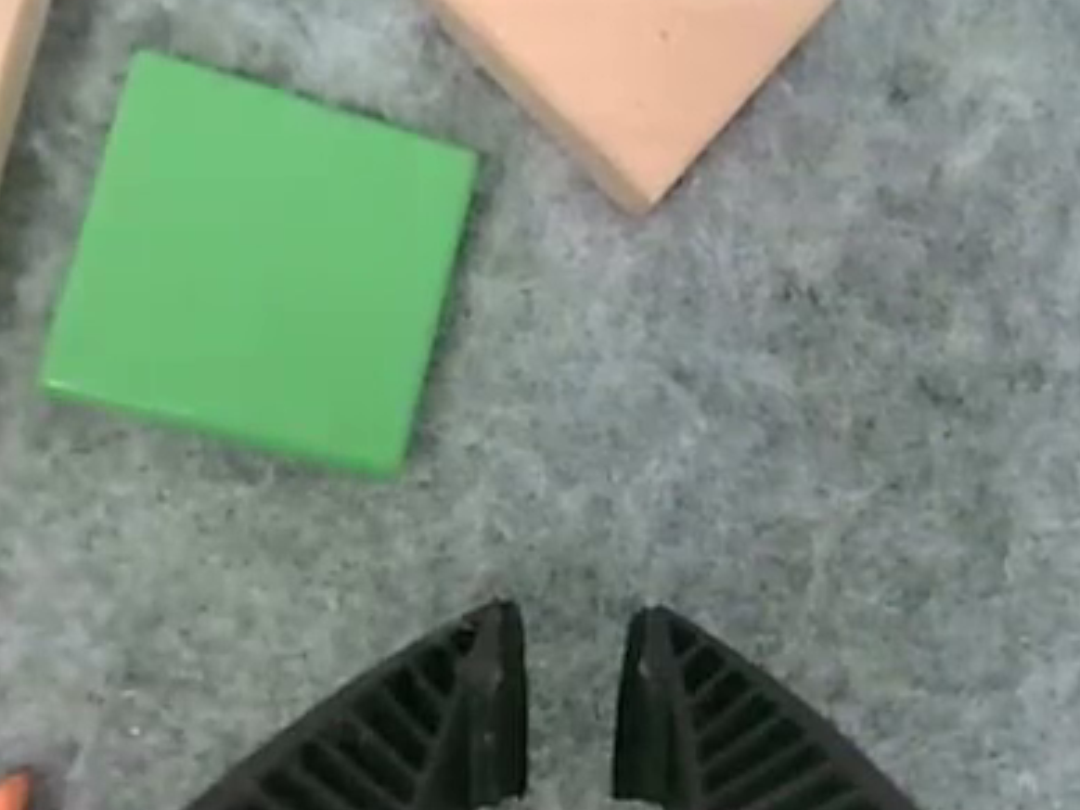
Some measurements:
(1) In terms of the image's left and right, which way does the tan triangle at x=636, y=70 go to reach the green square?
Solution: left
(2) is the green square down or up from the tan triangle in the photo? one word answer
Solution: down
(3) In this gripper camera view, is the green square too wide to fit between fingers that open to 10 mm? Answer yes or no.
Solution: yes
